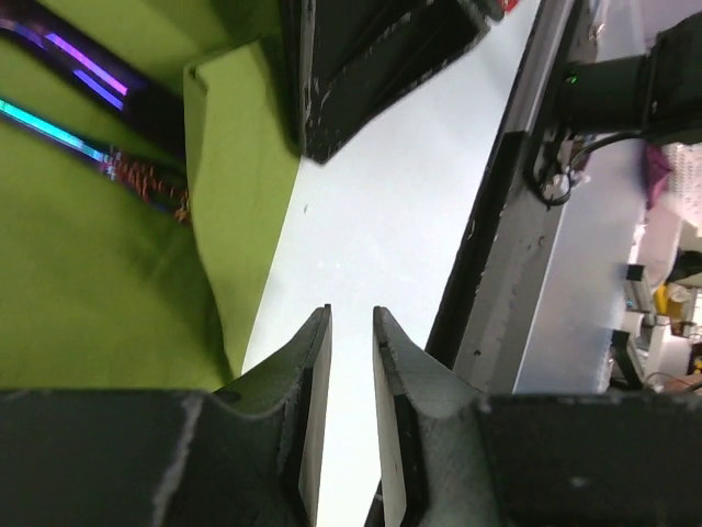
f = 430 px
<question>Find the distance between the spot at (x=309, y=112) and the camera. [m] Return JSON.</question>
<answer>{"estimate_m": 0.158}</answer>
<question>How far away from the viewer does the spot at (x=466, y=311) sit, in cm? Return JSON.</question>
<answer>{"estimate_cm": 32.0}</answer>
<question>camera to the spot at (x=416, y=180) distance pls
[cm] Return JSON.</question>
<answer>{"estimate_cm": 25.3}</answer>
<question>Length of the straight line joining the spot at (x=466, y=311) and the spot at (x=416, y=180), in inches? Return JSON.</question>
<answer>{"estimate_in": 4.6}</answer>
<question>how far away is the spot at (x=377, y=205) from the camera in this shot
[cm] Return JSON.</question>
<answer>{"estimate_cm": 22.9}</answer>
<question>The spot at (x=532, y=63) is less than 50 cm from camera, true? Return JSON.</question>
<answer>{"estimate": true}</answer>
